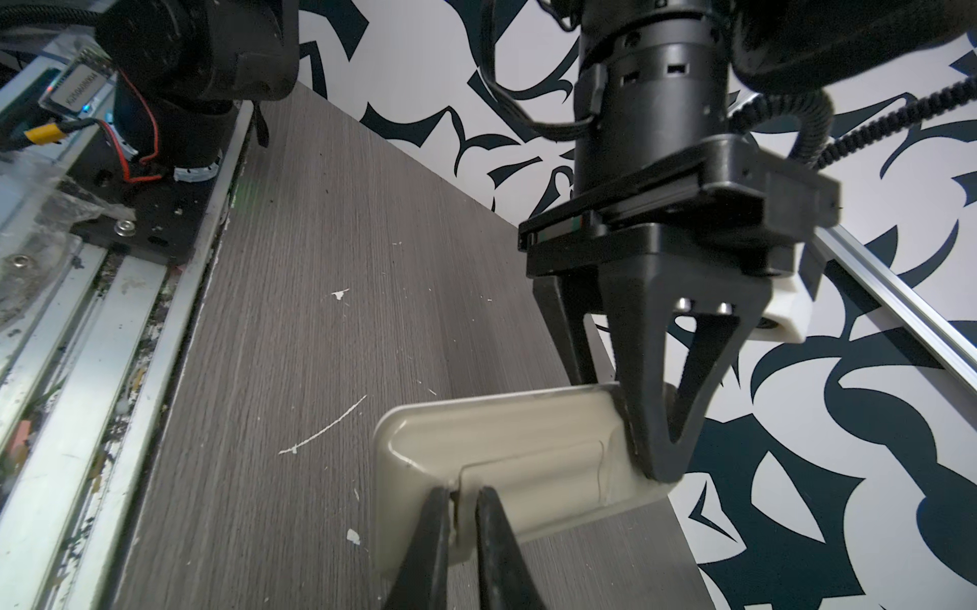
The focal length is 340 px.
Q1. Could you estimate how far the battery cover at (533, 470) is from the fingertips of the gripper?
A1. 2.2 cm

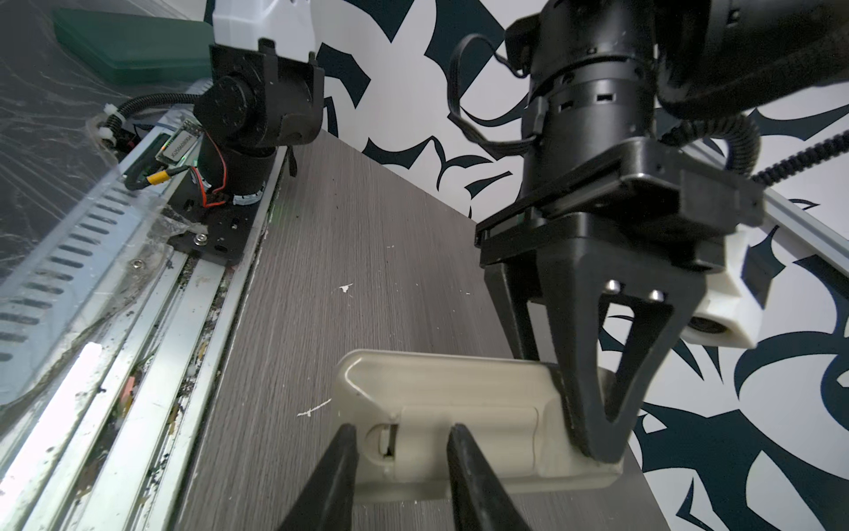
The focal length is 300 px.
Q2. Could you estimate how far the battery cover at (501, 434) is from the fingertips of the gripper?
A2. 3.5 cm

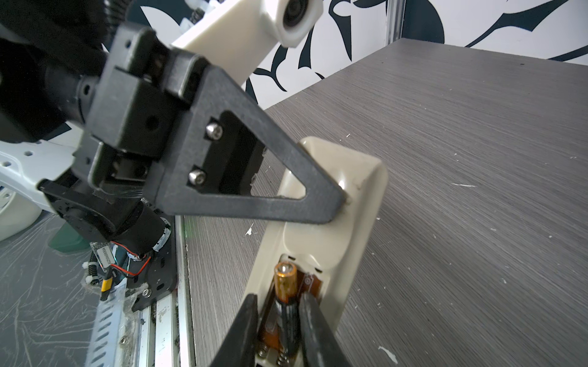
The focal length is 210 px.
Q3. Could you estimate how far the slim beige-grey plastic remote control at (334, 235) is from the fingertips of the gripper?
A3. 3.9 cm

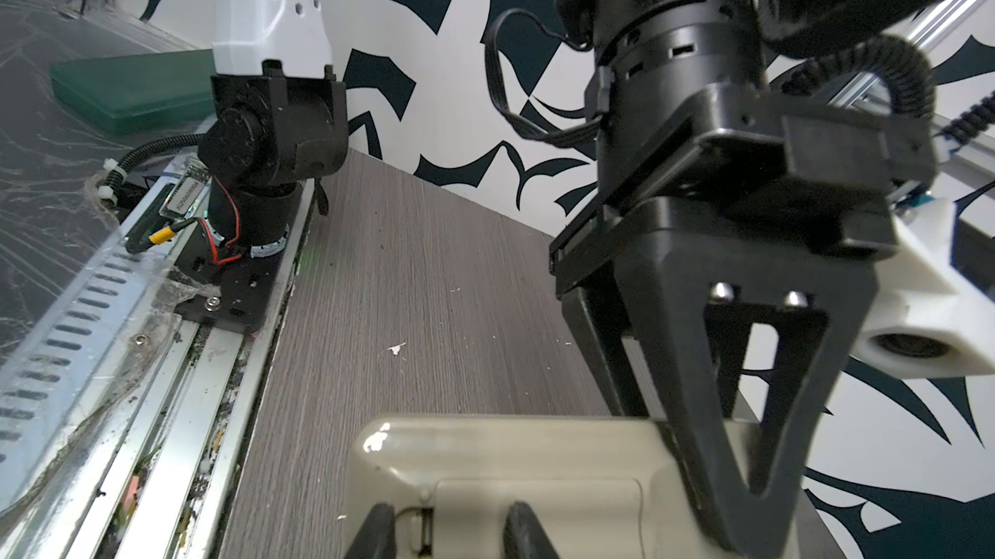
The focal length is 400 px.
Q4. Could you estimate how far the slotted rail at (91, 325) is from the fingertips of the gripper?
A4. 28.6 cm

